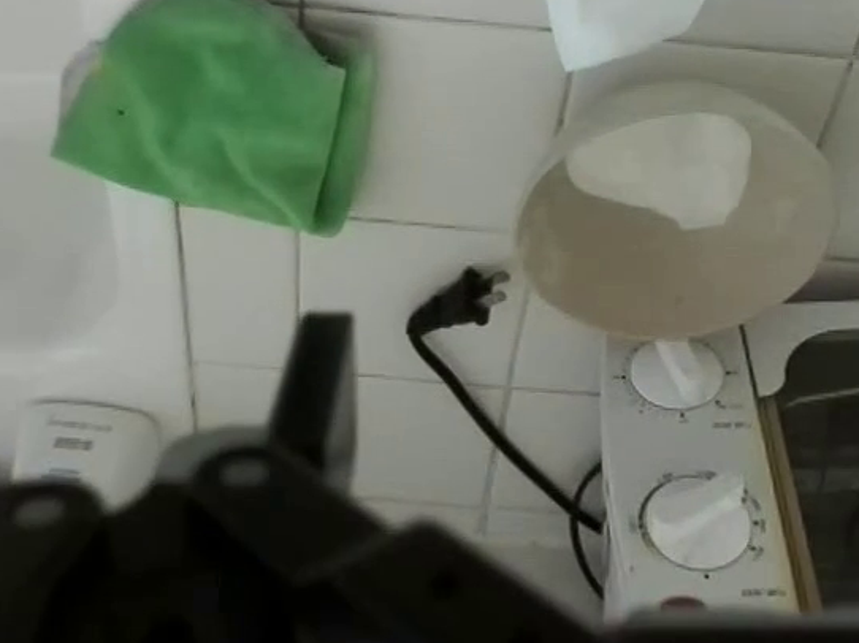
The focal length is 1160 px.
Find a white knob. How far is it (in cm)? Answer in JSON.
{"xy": [696, 515], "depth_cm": 43.5}
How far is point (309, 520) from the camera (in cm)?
10.8
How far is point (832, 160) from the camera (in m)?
0.51
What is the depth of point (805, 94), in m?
0.48
